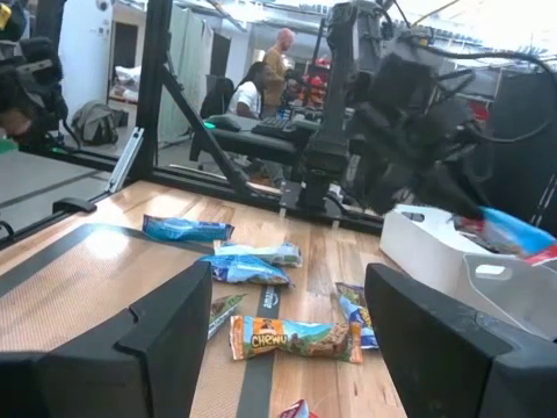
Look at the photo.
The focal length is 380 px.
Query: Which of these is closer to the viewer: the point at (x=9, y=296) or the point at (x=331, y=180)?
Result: Between the point at (x=9, y=296) and the point at (x=331, y=180), the one that comes first in depth is the point at (x=9, y=296).
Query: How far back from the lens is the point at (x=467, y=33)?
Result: The range from the camera to the point at (x=467, y=33) is 153 inches.
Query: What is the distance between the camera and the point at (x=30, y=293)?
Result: The point at (x=30, y=293) lies at roughly 14 inches from the camera.
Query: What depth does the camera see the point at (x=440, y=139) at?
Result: Seen from the camera, the point at (x=440, y=139) lies at a depth of 18 inches.
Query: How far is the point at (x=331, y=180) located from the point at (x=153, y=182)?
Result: The distance from the point at (x=331, y=180) to the point at (x=153, y=182) is 14 inches.
